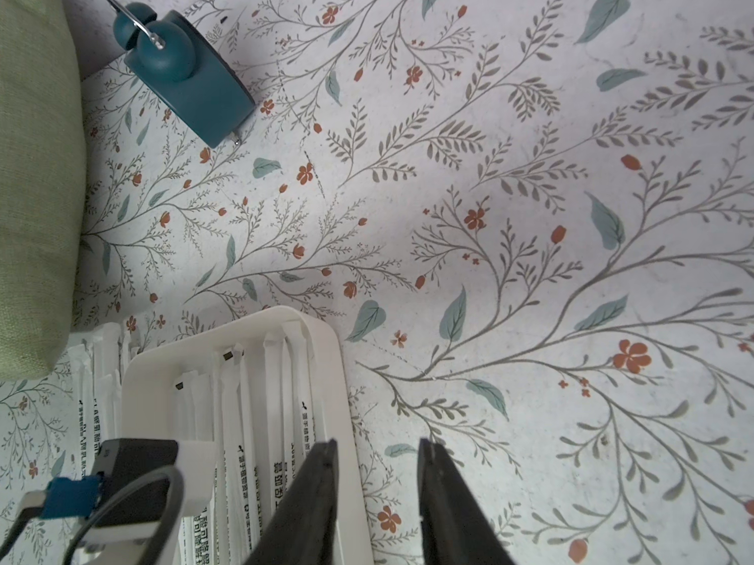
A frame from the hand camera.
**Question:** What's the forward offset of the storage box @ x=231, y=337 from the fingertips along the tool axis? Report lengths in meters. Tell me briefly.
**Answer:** 0.149m.

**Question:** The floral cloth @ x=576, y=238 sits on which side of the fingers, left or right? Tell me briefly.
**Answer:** Right, judging by the image.

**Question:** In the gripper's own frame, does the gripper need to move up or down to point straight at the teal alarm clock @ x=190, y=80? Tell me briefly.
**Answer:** Move the gripper up.

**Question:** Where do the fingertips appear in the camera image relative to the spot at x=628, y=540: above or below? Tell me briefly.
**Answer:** In the camera image, the fingertips are above the spot at x=628, y=540.

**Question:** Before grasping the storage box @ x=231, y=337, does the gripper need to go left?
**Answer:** yep

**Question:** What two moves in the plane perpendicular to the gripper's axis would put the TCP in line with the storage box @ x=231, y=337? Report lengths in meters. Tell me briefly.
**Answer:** Move the gripper 0.114m to the left and 0.072m down.

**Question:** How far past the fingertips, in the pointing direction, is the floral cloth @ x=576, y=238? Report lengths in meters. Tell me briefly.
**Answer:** 0.117m in the pointing direction.

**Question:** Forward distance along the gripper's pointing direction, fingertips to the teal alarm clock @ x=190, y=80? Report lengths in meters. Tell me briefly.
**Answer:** Estimated 0.227m.

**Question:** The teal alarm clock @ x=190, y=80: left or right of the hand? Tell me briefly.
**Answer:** Should be left.

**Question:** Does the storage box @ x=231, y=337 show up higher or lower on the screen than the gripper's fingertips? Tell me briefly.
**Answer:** In the image, the storage box @ x=231, y=337 appears higher than the gripper's fingertips.

